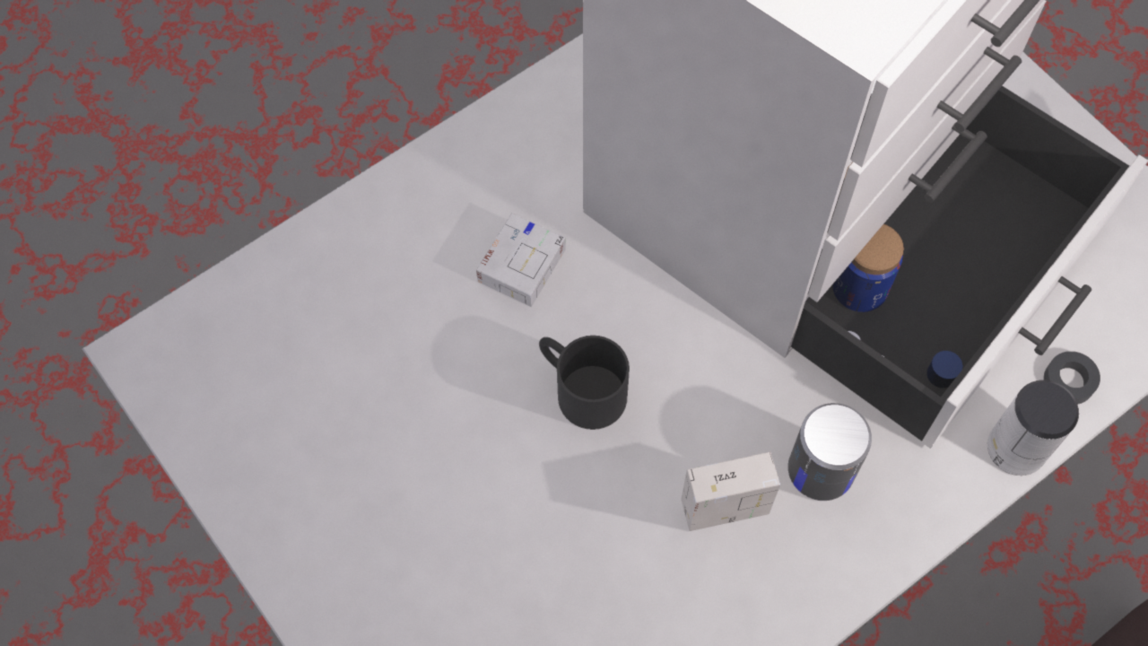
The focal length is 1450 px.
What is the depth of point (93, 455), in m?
2.611
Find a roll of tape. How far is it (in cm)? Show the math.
Pixel: (1079, 366)
Opposite edges: (1053, 359), (1096, 389)
Size in pixels = sqrt((1096 - 1053)^2 + (389 - 359)^2) = 52 px
Real size ≈ 5.7 cm
Distance = focal length * real size / size in pixels = 1450 * 5.7 / 52 = 158.9 cm
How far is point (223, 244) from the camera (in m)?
2.792
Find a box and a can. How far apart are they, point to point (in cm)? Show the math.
Box: at (729, 491), depth ≈ 149.2 cm
Can: at (1032, 427), depth ≈ 149.5 cm
Gap across the image ≈ 31.9 cm
Depth gap = 149.5 - 149.2 = 0.3 cm
Distance = sqrt(gap across the image^2 + depth gap^2) = sqrt(31.9^2 + 0.3^2) = 31.9 cm
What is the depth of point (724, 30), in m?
1.254
